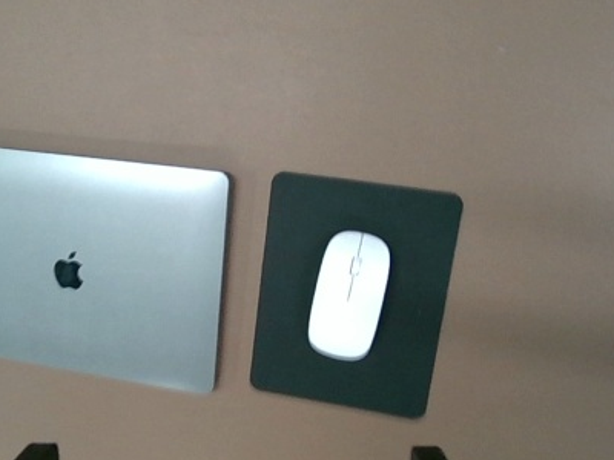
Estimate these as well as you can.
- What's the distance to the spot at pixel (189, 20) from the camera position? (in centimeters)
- Approximately 51.2cm
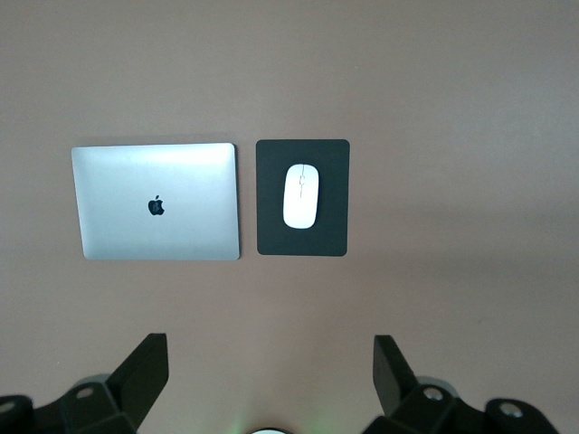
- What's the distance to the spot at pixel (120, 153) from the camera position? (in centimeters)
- Approximately 63.2cm
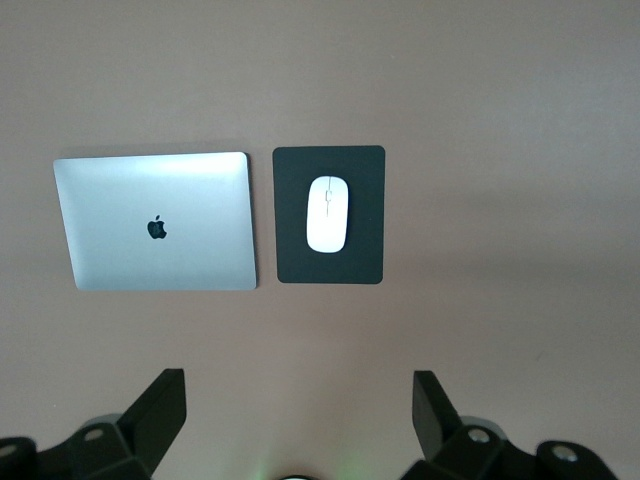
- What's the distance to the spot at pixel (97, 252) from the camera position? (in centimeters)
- Approximately 62.2cm
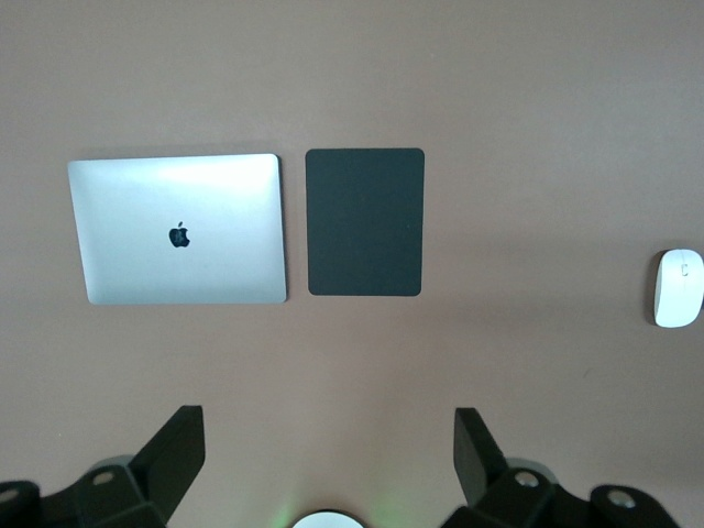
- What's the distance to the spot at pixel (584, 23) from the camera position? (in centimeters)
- Approximately 54.0cm
